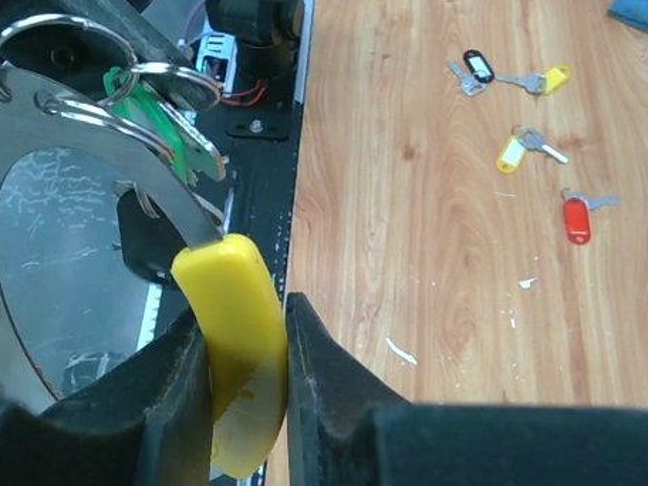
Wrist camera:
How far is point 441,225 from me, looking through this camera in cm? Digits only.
55.9
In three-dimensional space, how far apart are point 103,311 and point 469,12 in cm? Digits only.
53.6
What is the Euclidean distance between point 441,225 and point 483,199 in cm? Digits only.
5.3
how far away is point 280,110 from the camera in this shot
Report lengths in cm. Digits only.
60.2
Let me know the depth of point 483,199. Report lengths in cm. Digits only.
57.0
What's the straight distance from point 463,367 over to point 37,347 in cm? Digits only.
39.4
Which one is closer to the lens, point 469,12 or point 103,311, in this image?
point 103,311
